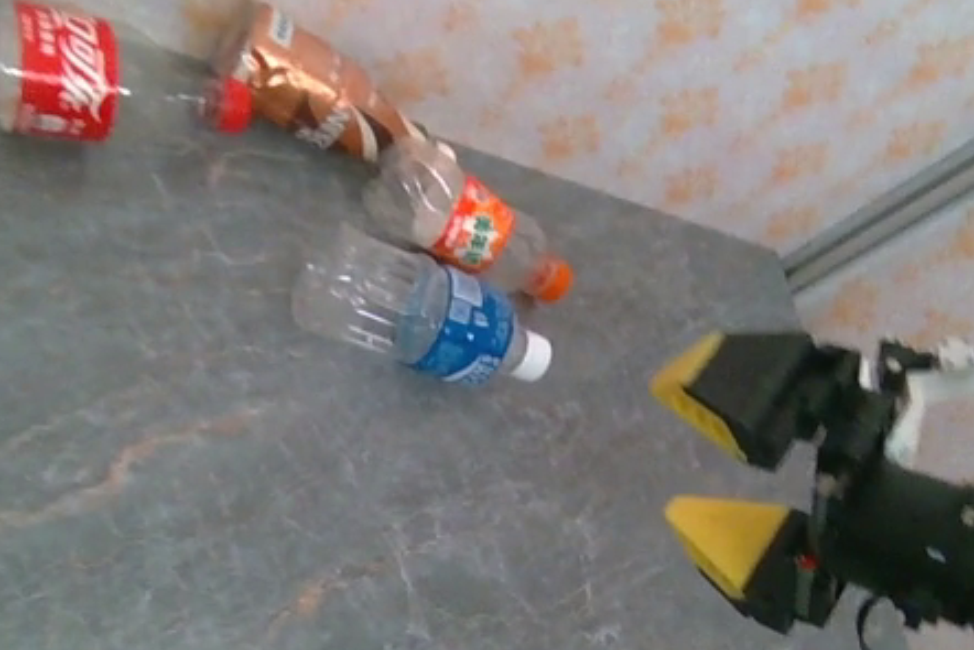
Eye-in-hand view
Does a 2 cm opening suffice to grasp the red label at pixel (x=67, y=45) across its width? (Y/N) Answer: N
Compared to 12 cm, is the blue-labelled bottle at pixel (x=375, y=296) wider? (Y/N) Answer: N
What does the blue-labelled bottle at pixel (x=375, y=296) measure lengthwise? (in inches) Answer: Around 6.4 in long.
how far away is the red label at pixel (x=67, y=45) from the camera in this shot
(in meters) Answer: Roughly 0.412 m from the viewpoint.
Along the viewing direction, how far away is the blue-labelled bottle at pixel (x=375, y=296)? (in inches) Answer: Depth: 18.8 in.
